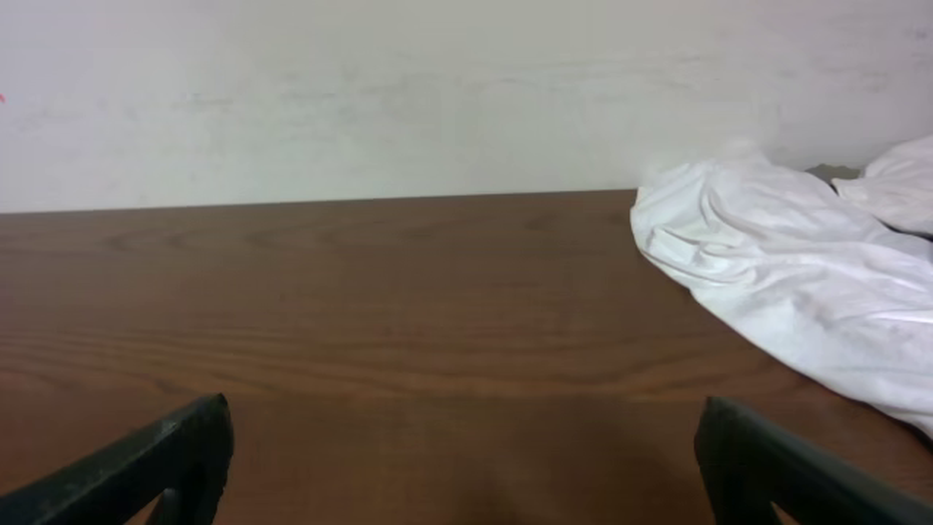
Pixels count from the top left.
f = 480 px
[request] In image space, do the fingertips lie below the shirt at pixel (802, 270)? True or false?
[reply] true
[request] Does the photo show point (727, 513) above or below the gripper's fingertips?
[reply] below
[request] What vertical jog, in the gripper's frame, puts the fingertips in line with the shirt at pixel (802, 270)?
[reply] down by 88 mm
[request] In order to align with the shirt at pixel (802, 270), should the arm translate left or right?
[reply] right
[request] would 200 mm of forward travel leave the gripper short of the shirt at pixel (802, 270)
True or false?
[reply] true
